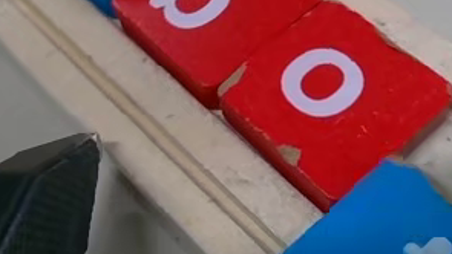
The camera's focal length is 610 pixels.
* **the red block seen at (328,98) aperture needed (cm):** 3
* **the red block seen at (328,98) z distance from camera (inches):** 4
